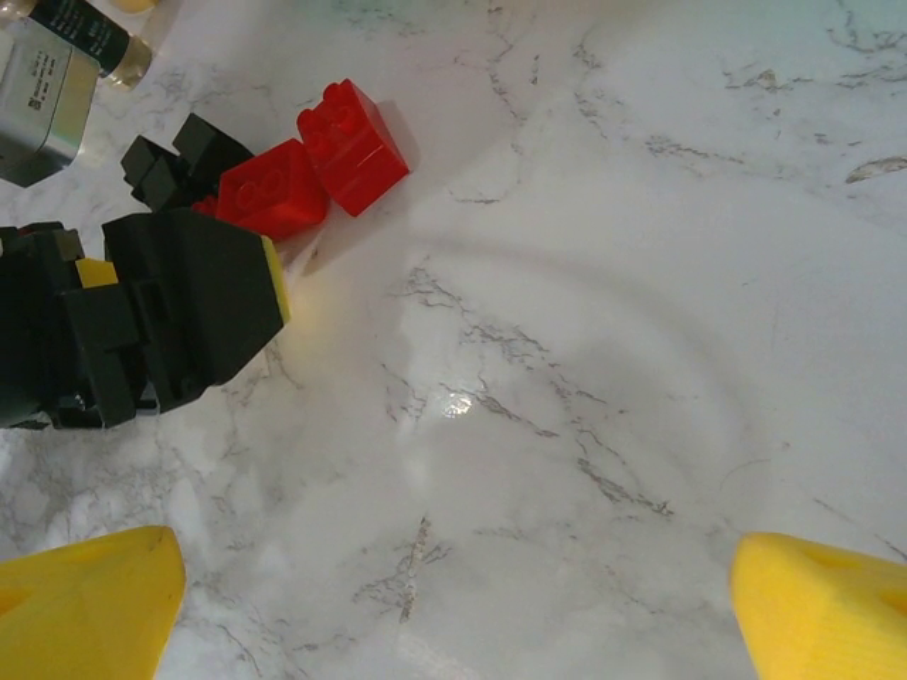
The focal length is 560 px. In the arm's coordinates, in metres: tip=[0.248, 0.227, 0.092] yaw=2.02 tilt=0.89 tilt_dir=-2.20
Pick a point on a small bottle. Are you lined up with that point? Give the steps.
Small bottle: at (121, 53)
Spot straight below the gripper: (600, 547)
Offset right in the picture ≈ -0.286 m
Offset up in the picture ≈ 0.304 m
Picture right, in the arm's axes = (cos(yaw), sin(yaw)) = (cos(2.02), sin(2.02)) = (-0.434, 0.901)
Picture up, in the arm's axes = (-sin(yaw), cos(yaw)) = (-0.901, -0.434)
Move = offset right × picture right + offset up × picture up = -0.286 × (-0.434, 0.901) + 0.304 × (-0.901, -0.434) = (-0.150, -0.390) m
New position = tip + move = (0.248, 0.227) + (-0.150, -0.390) = (0.098, -0.163) m
Length of the move = √((-0.150)² + (-0.390)²) = 0.418 m
Lined up (within 0.02 m)? 0.418 ≥ 0.02, so no
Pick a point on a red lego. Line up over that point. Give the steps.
Red lego: at (355, 155)
Spot straight below the gripper: (600, 547)
Offset right in the picture ≈ -0.080 m
Offset up in the picture ≈ 0.149 m
Picture right, in the arm's axes = (cos(yaw), sin(yaw)) = (cos(2.02), sin(2.02)) = (-0.434, 0.901)
Picture up, in the arm's axes = (-sin(yaw), cos(yaw)) = (-0.901, -0.434)
Move = offset right × picture right + offset up × picture up = -0.080 × (-0.434, 0.901) + 0.149 × (-0.901, -0.434) = (-0.100, -0.137) m
New position = tip + move = (0.248, 0.227) + (-0.100, -0.137) = (0.148, 0.090) m
Length of the move = √((-0.100)² + (-0.137)²) = 0.170 m
Lined up before the move (within 0.02 m)? 0.170 ≥ 0.02, so no
